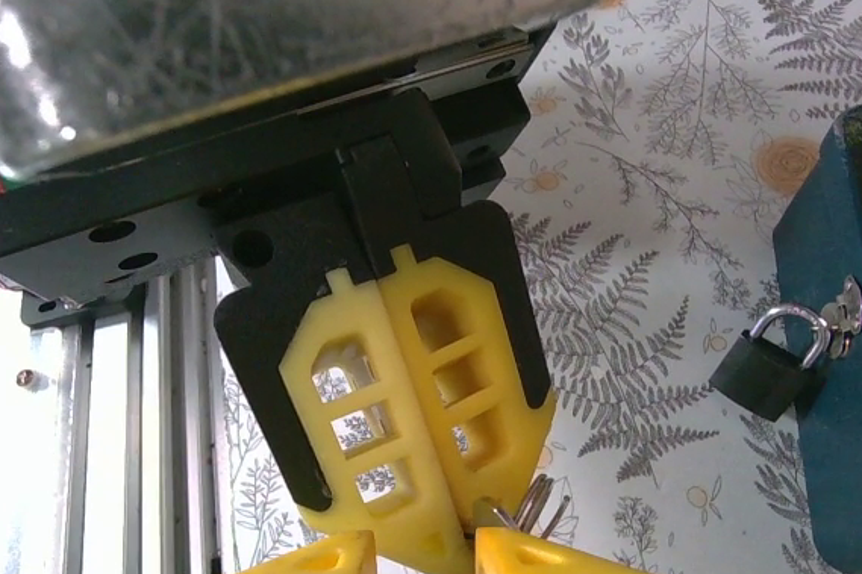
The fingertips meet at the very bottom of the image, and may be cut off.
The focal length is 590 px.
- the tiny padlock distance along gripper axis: 14.2 centimeters
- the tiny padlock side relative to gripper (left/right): right
